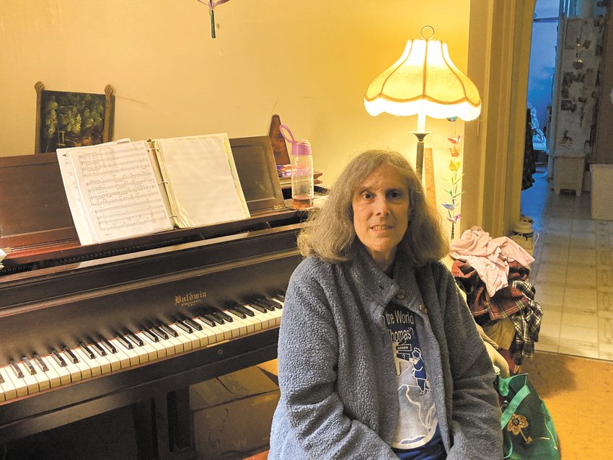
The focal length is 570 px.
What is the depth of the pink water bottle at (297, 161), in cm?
234.0
